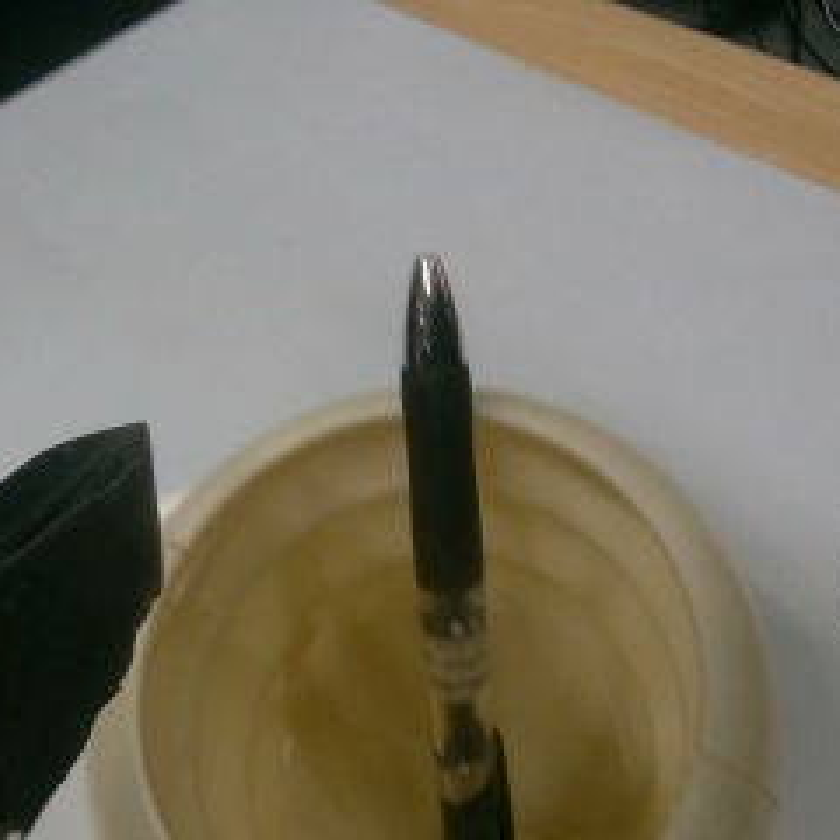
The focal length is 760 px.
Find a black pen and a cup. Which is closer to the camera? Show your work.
Black pen: pixel (442, 509), depth ~ 12.4 cm
Cup: pixel (715, 645), depth ~ 10.2 cm
Depths: 10.2 < 12.4
Closer: cup
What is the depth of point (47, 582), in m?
0.067
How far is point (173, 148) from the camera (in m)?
0.343
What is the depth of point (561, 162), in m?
0.309
